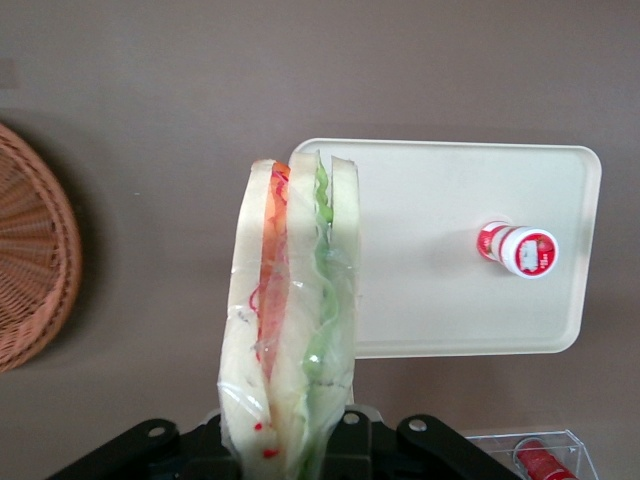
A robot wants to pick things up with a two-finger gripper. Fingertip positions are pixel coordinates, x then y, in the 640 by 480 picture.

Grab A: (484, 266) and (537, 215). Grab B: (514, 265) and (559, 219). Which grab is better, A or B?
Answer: A

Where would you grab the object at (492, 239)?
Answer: [[505, 279], [529, 217]]

